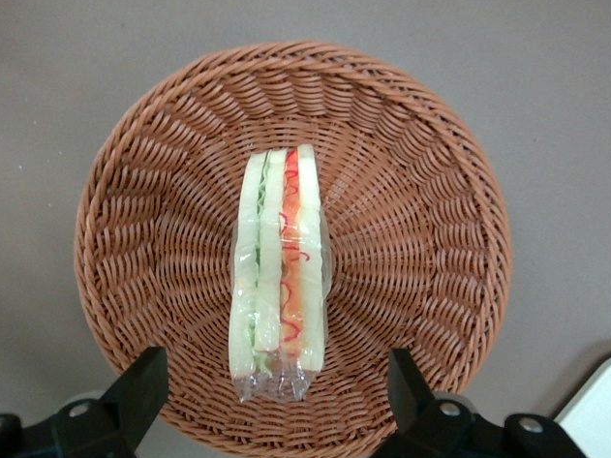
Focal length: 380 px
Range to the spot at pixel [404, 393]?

Approximately 12.0 cm.

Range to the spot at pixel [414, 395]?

Approximately 11.2 cm.

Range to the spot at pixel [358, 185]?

Approximately 27.6 cm.

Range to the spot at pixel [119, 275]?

Approximately 27.5 cm.

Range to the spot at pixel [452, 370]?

Approximately 25.4 cm.

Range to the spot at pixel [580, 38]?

Approximately 26.9 cm.

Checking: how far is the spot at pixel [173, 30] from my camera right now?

Close to 28.1 cm.

